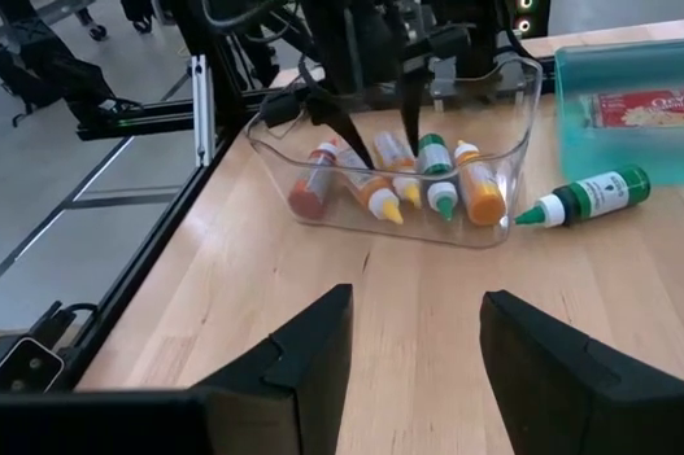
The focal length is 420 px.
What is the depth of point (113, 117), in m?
0.684
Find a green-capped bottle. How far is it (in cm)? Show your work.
Position in the image: (588, 196)
Edges: (514, 220), (650, 180)
Size in pixels = √((650 − 514)² + (220 − 180)²) = 142 px
Real size ≈ 12.2 cm
Depth = focal length × real size / size in pixels = 420 × 12.2 / 142 = 36.1 cm
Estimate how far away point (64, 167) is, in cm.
248.3
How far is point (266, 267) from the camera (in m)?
0.408
